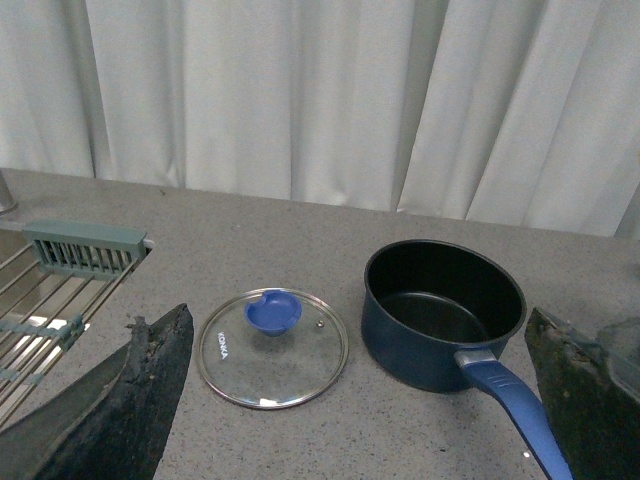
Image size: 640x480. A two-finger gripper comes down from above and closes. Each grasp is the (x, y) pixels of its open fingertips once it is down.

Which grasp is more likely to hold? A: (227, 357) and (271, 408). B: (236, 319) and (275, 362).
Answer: B

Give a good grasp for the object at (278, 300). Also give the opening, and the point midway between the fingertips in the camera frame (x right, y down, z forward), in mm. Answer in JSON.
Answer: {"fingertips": [[235, 331], [309, 329]], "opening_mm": 81, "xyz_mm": [-52, 93, 440]}

